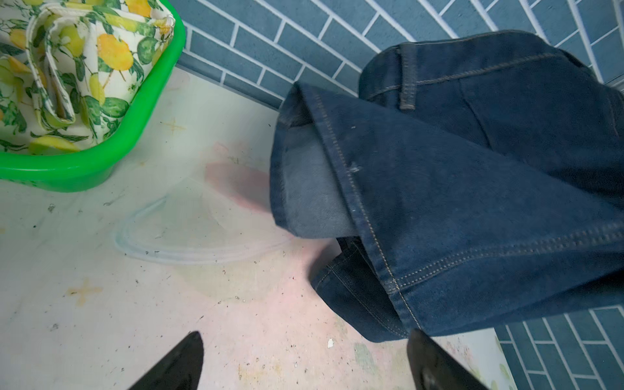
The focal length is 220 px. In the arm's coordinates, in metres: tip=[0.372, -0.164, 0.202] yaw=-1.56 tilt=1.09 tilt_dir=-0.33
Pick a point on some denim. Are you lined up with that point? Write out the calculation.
Denim: pixel (443, 171)
Spot straight below the gripper: (209, 334)
Gap right in the picture ~ 0.107 m
Gap up in the picture ~ 0.103 m
Picture right, in the arm's axes = (cos(yaw), sin(yaw)) = (cos(-1.56), sin(-1.56)) = (0.011, -1.000)
Picture up, in the arm's axes = (-sin(yaw), cos(yaw)) = (1.000, 0.011)
Move = gap right * picture right + gap up * picture up = 0.107 * (0.011, -1.000) + 0.103 * (1.000, 0.011) = (0.104, -0.106) m
Goal = tip + move = (0.372, -0.164) + (0.104, -0.106) = (0.476, -0.270) m
Length of the move = sqrt(0.104**2 + (-0.106)**2) = 0.148 m
Lined up (within 0.02 m)? 0.148 >= 0.02, so no
